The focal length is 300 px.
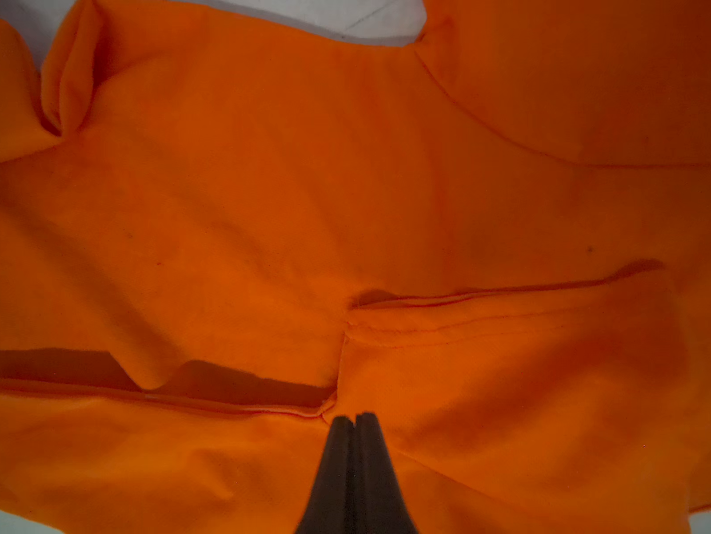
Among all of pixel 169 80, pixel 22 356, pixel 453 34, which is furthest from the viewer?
pixel 22 356

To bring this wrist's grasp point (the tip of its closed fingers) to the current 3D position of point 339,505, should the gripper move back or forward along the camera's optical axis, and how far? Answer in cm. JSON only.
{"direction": "back", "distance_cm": 3.3}

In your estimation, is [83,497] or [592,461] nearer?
[592,461]

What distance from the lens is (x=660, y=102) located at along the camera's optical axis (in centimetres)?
12.6

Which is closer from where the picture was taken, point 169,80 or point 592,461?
point 592,461

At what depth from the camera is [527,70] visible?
0.134 metres

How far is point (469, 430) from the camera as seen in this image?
0.489 feet

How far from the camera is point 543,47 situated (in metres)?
0.133

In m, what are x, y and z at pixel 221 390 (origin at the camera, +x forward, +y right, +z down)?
(0.169, -0.076, 0.065)

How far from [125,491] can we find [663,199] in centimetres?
29.7

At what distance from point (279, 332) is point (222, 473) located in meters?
0.075

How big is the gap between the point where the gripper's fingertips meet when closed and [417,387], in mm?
68

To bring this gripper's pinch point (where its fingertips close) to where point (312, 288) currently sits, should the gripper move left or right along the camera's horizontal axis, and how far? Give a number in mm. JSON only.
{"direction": "left", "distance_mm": 23}

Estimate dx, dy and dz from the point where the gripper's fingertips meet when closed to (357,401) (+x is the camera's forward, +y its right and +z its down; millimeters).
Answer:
(61, 1, 16)

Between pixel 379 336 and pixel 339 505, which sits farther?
pixel 379 336

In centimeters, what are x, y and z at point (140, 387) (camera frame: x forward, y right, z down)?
(16.5, -11.9, 6.2)

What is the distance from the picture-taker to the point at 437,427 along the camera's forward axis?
6.13 inches

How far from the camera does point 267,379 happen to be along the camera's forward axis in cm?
16.6

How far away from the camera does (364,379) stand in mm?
155

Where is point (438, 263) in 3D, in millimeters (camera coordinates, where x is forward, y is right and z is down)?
(150, 41, -2)

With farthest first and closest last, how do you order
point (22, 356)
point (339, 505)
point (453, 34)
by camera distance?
point (22, 356) > point (453, 34) > point (339, 505)

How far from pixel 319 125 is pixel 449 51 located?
66 mm

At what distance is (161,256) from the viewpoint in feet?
0.538

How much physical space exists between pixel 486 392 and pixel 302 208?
12.7 centimetres

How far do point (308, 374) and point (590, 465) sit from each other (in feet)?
0.435

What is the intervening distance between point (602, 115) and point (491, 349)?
111 millimetres

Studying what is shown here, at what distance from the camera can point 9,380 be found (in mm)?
165
